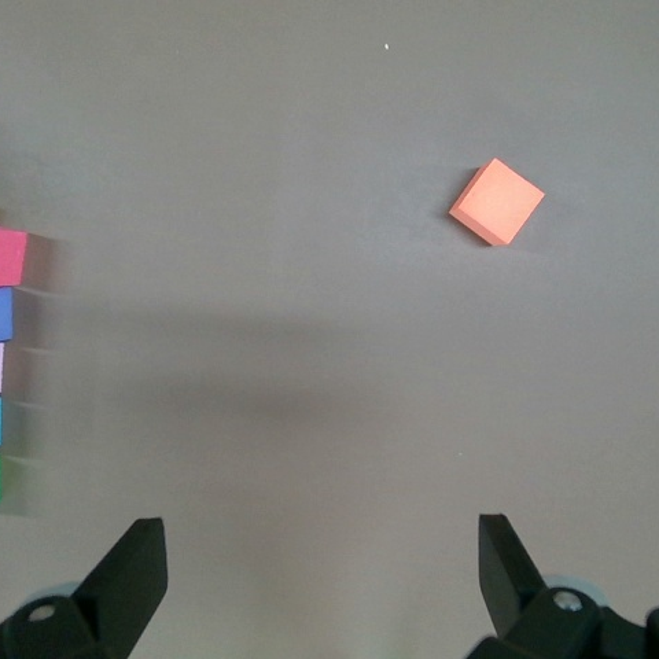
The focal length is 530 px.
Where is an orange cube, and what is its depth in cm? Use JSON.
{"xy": [499, 199], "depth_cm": 51.5}
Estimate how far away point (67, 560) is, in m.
0.64
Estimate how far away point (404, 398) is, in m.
0.60
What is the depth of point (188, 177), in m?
0.57
